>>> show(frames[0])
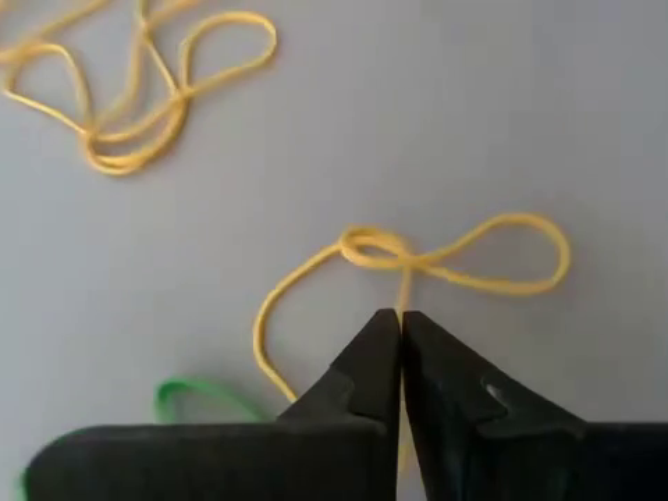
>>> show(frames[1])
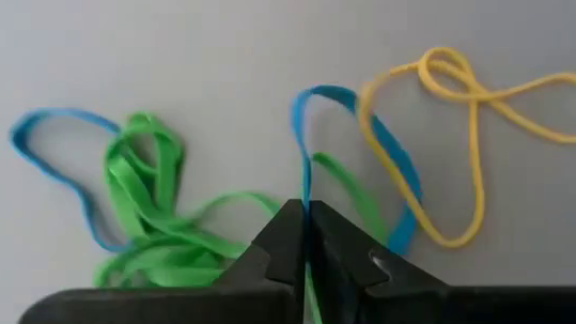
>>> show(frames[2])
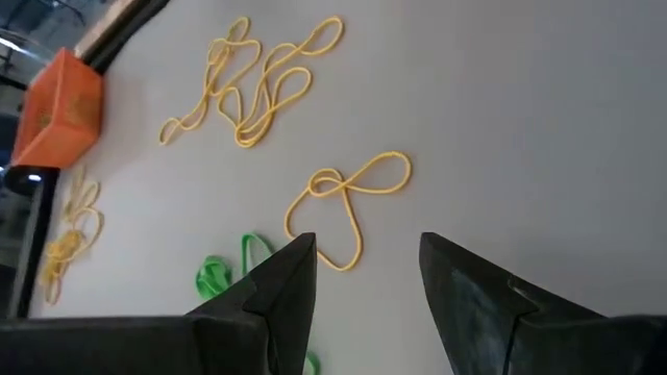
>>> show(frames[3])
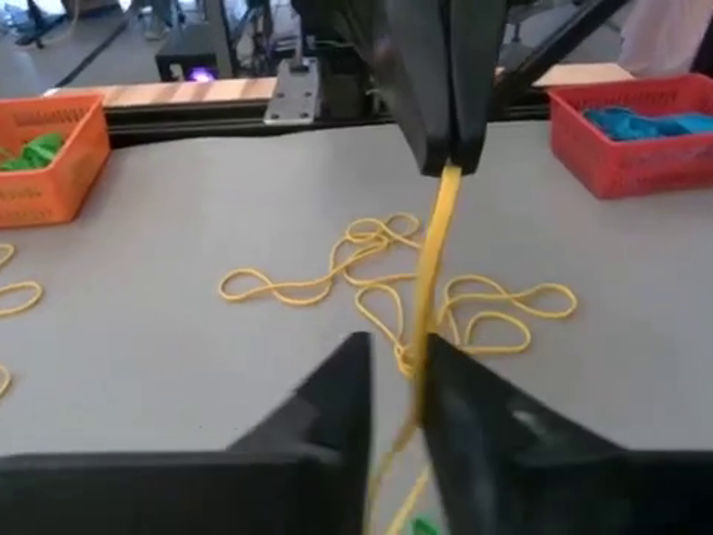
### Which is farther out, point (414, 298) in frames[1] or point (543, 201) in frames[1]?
That's point (543, 201) in frames[1].

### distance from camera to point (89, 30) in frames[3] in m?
3.753 meters, roughly.

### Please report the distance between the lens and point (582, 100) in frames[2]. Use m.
Looks like 0.159 meters.

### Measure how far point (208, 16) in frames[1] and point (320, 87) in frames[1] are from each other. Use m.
Best guess: 0.058 meters.

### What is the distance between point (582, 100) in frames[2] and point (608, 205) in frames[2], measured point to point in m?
Somewhere around 0.052 meters.

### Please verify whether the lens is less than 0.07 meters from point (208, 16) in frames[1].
Nope.

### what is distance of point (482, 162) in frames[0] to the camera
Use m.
0.144 meters or so.

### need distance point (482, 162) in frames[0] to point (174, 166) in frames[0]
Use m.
Around 0.106 meters, point to point.

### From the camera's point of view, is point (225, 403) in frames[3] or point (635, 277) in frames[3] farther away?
Point (635, 277) in frames[3], by depth.

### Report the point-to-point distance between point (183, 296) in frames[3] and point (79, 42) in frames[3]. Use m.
~4.107 meters

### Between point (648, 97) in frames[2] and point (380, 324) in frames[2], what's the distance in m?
Around 0.163 meters, point to point.

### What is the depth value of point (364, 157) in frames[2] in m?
The camera is 0.217 meters from point (364, 157) in frames[2].

